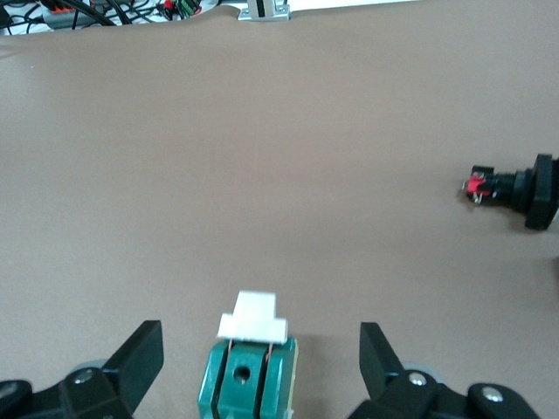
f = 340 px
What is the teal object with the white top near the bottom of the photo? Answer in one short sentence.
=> It looks like an electrical switch with a teal body and a white rocker or lever.
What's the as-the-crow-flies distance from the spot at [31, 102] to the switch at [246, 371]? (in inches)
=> 19.3
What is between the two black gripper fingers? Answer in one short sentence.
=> A teal block-like part with a white top is between the gripper fingers.
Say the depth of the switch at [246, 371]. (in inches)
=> 7.0
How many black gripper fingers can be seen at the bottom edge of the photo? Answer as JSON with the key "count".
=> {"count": 2}
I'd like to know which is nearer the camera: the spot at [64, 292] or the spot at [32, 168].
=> spot at [64, 292]
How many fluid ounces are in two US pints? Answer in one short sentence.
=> Two US pints are 32 US fluid ounces.
